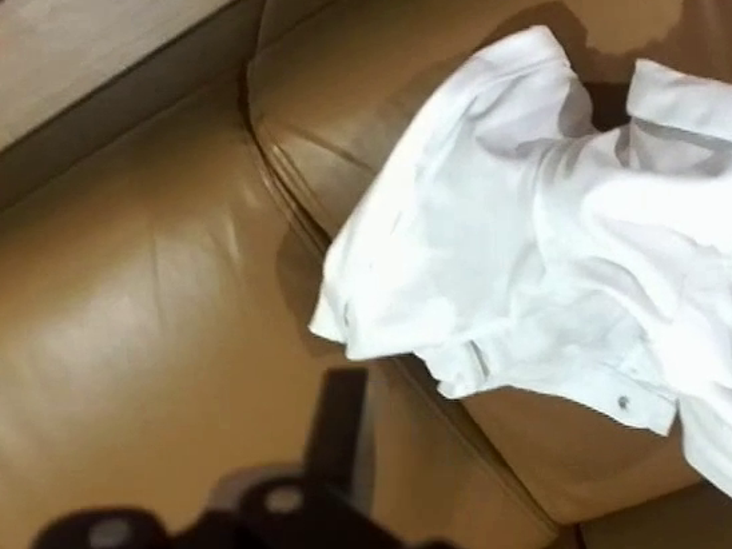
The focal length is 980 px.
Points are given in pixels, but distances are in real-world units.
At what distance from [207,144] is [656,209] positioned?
1.120ft

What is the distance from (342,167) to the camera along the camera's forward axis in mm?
659

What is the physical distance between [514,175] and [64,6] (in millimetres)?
702

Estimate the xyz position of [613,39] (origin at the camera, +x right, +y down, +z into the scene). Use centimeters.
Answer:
(15.5, -14.7, 60.6)

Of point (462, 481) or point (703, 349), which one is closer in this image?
point (703, 349)

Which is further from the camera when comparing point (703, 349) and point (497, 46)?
point (497, 46)

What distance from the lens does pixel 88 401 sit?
736 millimetres

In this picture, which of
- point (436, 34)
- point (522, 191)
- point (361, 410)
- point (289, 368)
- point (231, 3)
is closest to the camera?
point (361, 410)

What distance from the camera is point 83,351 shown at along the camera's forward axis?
718mm

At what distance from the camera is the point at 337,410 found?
0.461ft

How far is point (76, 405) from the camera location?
0.737 meters

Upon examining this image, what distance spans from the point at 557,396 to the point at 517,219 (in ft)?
0.916

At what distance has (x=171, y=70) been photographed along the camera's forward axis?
0.872 meters

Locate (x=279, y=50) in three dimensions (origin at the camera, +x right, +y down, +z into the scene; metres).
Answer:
(-0.060, -0.160, 0.717)

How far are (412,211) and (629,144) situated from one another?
0.143 meters

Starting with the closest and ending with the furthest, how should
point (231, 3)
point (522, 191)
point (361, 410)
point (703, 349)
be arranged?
point (361, 410), point (703, 349), point (522, 191), point (231, 3)

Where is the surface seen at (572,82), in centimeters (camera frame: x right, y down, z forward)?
(12.3, -11.4, 57.6)

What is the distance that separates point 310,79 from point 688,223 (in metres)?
0.298

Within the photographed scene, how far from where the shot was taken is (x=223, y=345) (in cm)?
71.7

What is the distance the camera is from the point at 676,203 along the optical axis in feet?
1.505

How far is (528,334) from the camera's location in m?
0.652

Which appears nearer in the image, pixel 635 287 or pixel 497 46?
pixel 635 287

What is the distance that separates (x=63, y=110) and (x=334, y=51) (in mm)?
532
